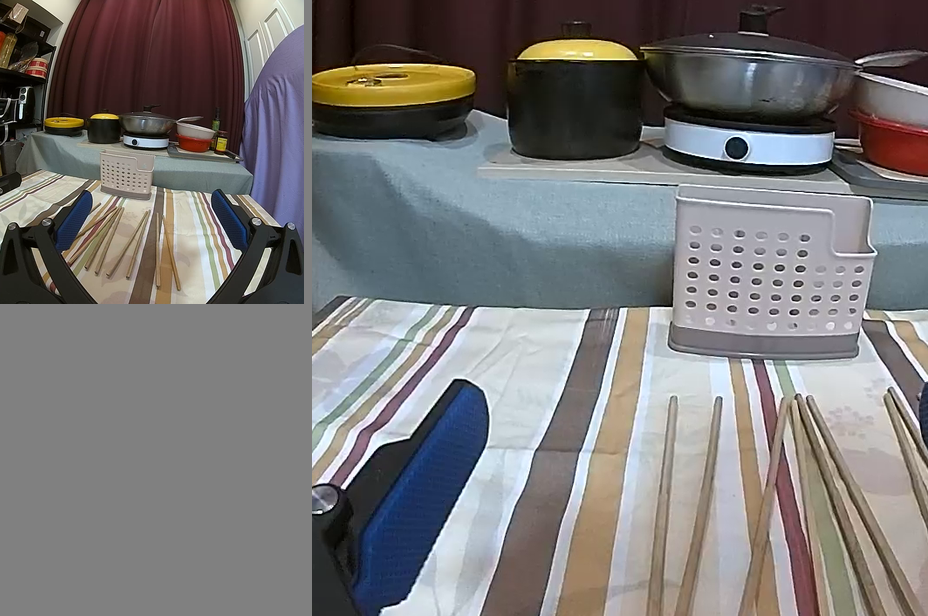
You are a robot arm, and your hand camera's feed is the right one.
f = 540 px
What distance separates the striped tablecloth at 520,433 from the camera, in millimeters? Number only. 387
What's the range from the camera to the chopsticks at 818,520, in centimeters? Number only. 30.0
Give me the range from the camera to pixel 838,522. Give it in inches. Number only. 11.6
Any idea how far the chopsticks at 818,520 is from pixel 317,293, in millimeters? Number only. 701
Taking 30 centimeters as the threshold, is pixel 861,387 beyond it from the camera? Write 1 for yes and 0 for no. 1
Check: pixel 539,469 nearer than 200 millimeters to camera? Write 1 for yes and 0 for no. 0
